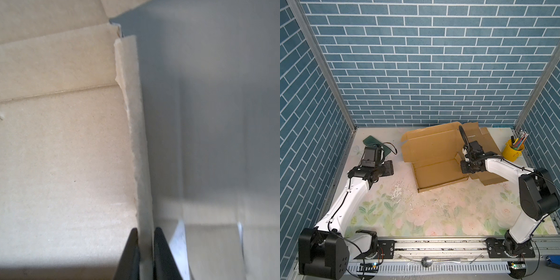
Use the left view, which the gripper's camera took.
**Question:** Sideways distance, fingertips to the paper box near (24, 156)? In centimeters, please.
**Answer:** left: 11.1

